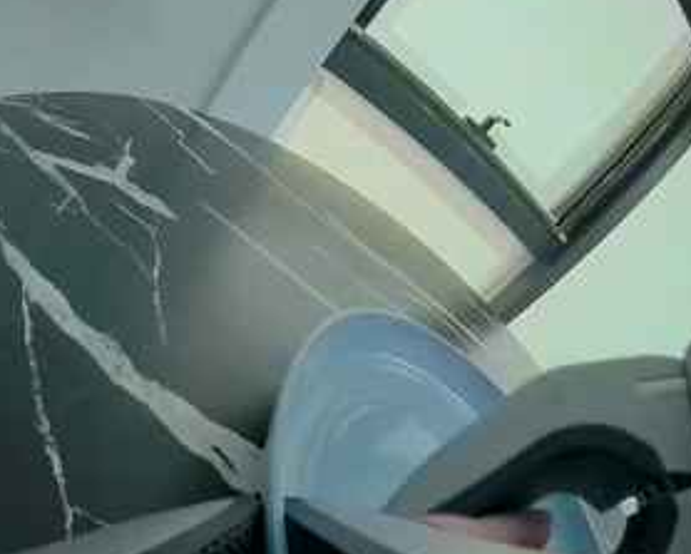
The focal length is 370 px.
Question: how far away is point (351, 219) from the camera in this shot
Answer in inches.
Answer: 18.0 in

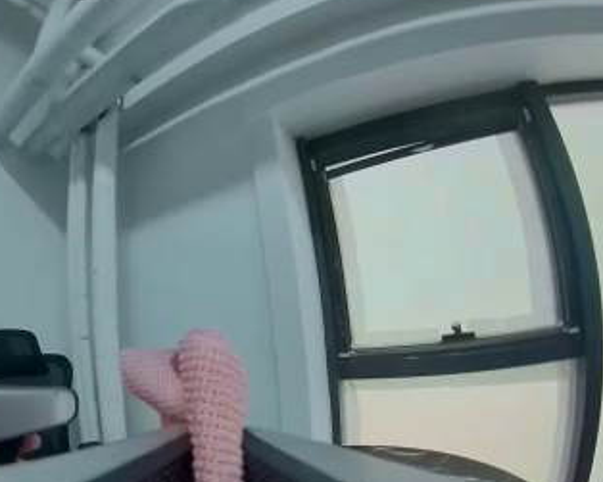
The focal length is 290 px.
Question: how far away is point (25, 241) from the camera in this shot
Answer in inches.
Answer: 35.3 in

